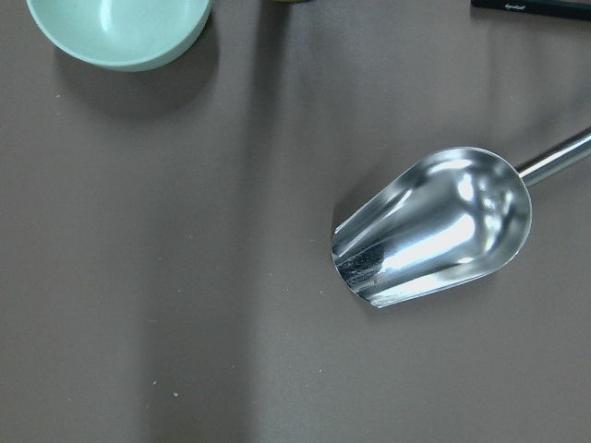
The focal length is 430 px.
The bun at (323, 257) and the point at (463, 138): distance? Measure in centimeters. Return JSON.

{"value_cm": null}

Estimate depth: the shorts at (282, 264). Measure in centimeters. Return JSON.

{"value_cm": null}

